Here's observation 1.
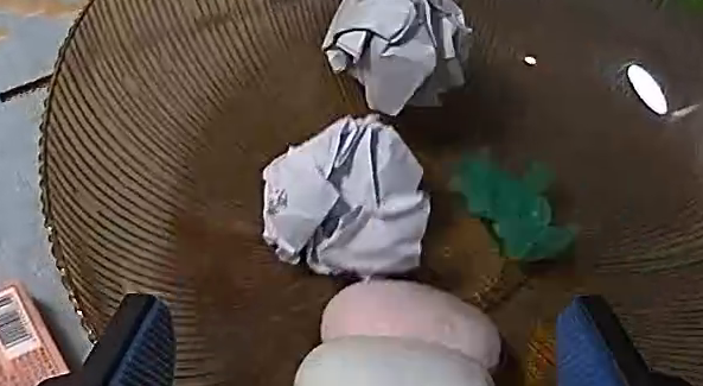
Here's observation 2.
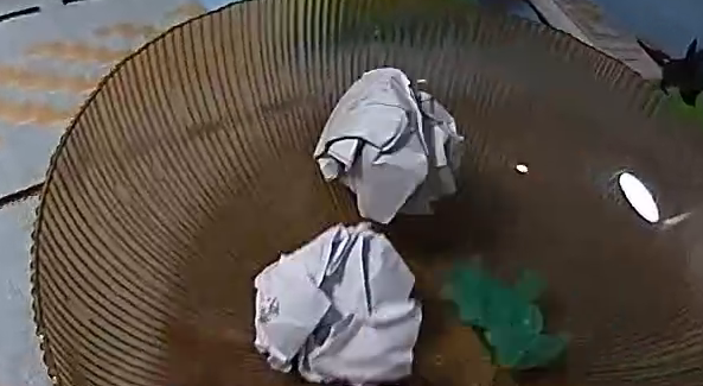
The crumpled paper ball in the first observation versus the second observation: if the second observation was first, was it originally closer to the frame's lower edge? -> yes
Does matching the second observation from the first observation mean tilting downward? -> no
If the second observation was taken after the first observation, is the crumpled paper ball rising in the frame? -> no
